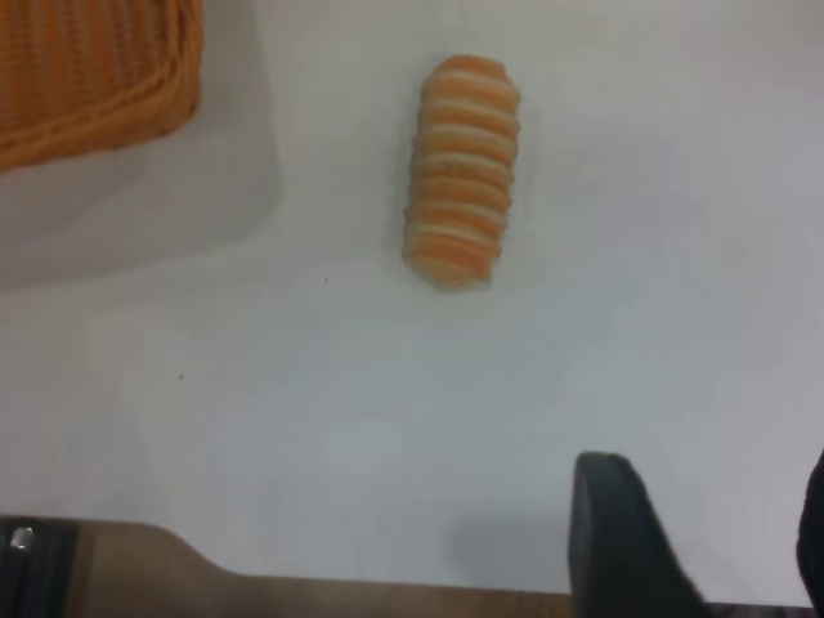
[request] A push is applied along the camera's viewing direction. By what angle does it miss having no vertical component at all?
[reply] around 76 deg
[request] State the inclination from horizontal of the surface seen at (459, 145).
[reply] around 1 deg
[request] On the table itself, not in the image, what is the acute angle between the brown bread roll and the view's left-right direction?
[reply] around 84 deg
